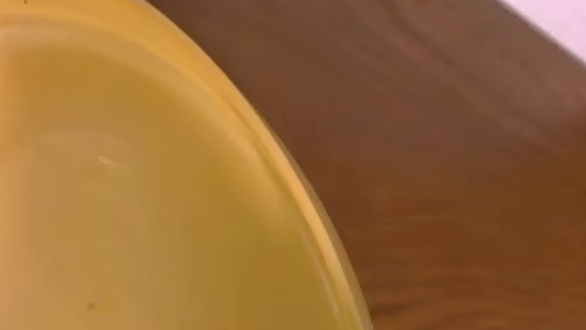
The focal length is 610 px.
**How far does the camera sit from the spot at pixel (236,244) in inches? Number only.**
4.1

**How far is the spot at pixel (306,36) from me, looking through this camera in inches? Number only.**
15.9

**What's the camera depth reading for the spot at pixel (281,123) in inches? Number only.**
14.6

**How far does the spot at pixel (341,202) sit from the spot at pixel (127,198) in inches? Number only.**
10.8

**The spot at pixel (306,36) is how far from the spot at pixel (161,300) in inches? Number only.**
12.4

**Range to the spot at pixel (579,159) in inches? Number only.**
22.9

